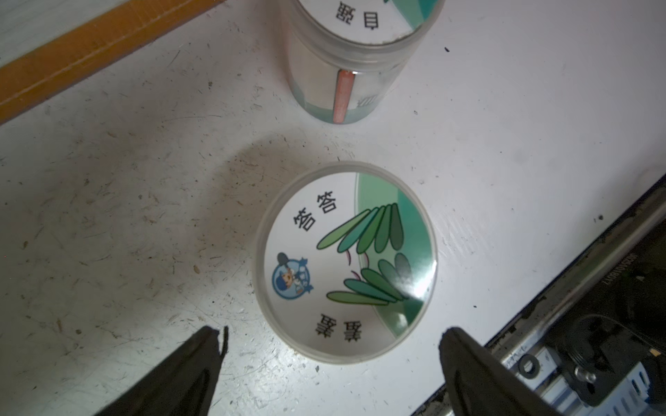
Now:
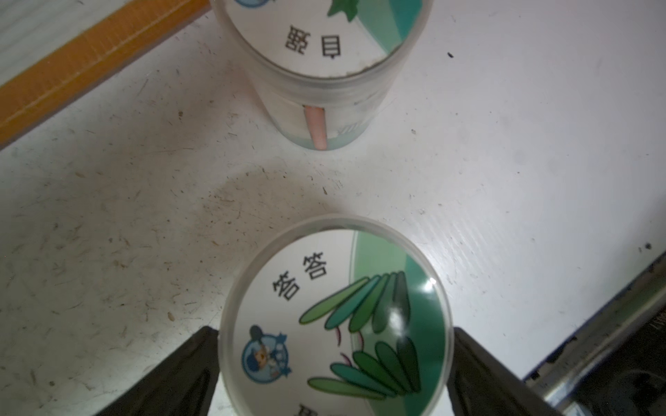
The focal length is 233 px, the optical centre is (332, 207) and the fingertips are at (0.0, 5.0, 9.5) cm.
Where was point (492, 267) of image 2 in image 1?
[479, 231]
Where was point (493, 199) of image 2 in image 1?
[480, 173]
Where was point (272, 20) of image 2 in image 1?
out of view
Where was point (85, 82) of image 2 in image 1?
[125, 47]
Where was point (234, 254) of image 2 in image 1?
[257, 213]
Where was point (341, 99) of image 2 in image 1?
[373, 65]
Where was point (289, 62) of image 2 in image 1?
[338, 30]
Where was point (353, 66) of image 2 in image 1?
[388, 37]
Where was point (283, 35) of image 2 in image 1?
[334, 8]
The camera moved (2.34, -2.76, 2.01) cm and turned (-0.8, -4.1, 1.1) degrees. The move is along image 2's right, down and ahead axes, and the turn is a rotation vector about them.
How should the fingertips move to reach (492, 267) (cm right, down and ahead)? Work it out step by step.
In image 1: (479, 231)
Lens distortion: small
Corrected for the turn = (479, 231) rotated by (0.8, 4.1, -1.1) degrees = (504, 226)
Parallax in y = 226 − 267 = -41 px
Pixels from centre = 226 − 207 = 19 px
Depth = (focal length × move down − pixels from centre × move ahead) ÷ parallax = (233 × (-2.76) − 19 × 2.01) ÷ (-41) = (-643.08 − 38.19) ÷ (-41) = -681.27 ÷ (-41) = 16.6 cm
Right of the camera ≈ 11.4 cm
Down from the camera ≈ 4.0 cm
From the fingertips = (right, down, depth) − fingertips = (11.4, 4.0, 16.6) − (0.0, 5.0, 9.5) = (11.4, -1.0, 7.1) cm
Between the fingers? no
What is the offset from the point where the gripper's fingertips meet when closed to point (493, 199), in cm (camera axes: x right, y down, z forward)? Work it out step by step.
In image 1: (480, 173)
Lens distortion: small
Corrected for the turn = (480, 173) rotated by (0.8, 4.1, -1.1) degrees = (504, 165)
Parallax in y = 165 − 199 = -34 px
Pixels from centre = 165 − 207 = -42 px
Depth = (focal length × move down − pixels from centre × move ahead) ÷ parallax = (233 × (-2.76) − (-42) × 2.01) ÷ (-34) = (-643.08 − (-84.42)) ÷ (-34) = -558.66 ÷ (-34) = 16.4 cm
Right of the camera = (x − centre x) × depth ÷ focal length = (493 − 332) × 16.4 ÷ 233 = 11.3 cm
Down from the camera = (y − centre y) × depth ÷ focal length = (199 − 207) × 16.4 ÷ 233 = -0.6 cm
From the fingertips = (right, down, depth) − fingertips = (11.3, -0.6, 16.4) − (0.0, 5.0, 9.5) = (11.3, -5.6, 6.9) cm
Between the fingers? no
